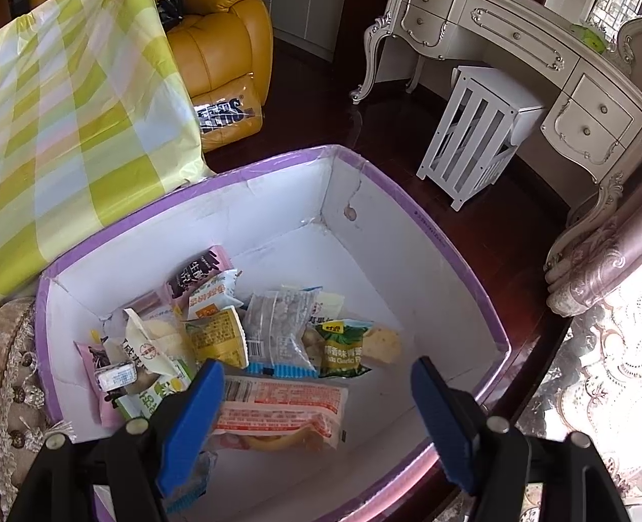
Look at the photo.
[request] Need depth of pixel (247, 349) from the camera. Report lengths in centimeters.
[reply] about 24.0 cm
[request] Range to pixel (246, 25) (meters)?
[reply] about 0.819 m
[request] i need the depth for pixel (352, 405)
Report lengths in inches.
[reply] about 10.5 in
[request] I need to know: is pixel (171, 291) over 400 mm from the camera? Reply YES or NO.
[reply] NO
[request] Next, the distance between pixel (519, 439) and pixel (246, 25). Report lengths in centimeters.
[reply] about 118.1 cm
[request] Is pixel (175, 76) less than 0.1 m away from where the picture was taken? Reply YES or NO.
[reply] NO
